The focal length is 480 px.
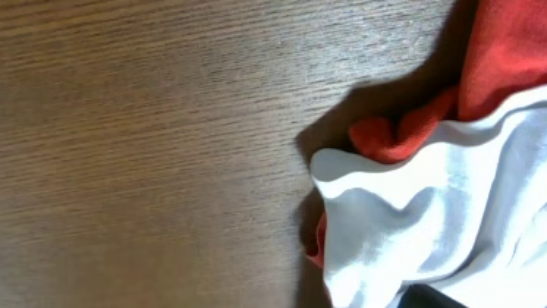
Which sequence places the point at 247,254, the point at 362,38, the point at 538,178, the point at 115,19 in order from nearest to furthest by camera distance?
the point at 115,19 → the point at 362,38 → the point at 538,178 → the point at 247,254

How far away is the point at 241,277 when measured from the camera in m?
0.24

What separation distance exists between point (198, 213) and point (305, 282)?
8.0cm

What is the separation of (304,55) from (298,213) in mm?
79

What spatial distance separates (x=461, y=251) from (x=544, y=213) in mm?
39

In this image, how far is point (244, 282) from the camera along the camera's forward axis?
9.45 inches

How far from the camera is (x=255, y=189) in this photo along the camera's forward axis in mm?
198

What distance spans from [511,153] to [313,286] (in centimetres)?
11.7

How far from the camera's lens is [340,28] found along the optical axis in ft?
0.52

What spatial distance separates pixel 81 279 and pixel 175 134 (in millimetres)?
94

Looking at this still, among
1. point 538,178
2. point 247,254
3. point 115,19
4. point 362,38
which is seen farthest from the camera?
point 247,254

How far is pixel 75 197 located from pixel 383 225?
4.74 inches

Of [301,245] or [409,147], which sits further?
[301,245]

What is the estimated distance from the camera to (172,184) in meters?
0.18

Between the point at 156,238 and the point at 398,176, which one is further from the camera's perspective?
the point at 156,238

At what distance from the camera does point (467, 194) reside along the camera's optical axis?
188mm

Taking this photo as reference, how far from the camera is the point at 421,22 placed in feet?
0.54

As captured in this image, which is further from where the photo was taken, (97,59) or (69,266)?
(69,266)

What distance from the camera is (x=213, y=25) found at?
0.477ft

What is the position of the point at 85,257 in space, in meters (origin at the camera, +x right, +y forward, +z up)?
(-0.083, 0.202, -0.046)

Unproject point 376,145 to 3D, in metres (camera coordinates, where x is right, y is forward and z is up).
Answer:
(0.035, 0.177, 0.003)

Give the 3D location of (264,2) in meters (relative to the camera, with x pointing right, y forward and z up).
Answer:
(-0.003, 0.145, 0.046)

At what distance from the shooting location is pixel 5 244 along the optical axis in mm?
186
